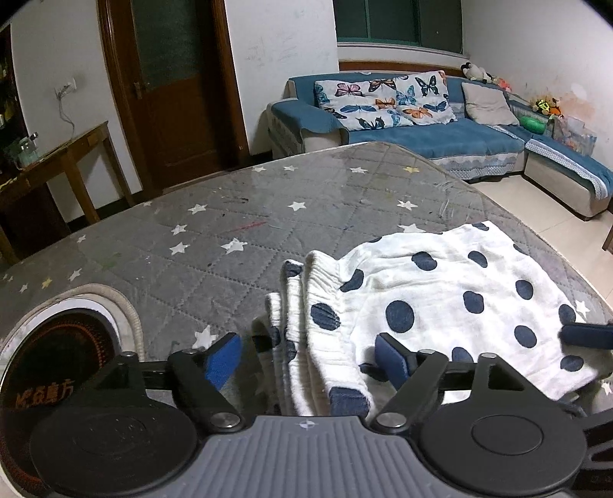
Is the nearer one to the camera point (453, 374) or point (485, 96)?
point (453, 374)

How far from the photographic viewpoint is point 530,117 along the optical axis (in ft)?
5.93

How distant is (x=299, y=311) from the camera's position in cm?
14.6

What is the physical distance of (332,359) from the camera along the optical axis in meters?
0.12

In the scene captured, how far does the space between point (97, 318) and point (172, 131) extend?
2.15 m

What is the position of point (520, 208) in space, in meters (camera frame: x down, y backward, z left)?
(-0.408, -1.488, -1.421)

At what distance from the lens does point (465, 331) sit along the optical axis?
165 millimetres

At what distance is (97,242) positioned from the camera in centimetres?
35.5

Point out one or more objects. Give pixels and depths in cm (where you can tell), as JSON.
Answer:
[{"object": "cord", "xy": [64, 110]}, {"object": "grey star-print table cover", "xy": [214, 230], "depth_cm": 33.0}]

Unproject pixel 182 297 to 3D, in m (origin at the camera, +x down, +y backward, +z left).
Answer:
(0.027, -0.253, 0.121)

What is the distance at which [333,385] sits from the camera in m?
0.11

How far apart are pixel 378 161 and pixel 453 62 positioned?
3117mm

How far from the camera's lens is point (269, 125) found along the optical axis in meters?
1.83

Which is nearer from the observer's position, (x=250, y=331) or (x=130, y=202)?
(x=250, y=331)

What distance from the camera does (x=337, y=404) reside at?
10.5 cm

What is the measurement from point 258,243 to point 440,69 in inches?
119.71

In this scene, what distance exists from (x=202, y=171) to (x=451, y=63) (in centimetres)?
284.1

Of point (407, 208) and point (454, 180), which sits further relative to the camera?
point (454, 180)
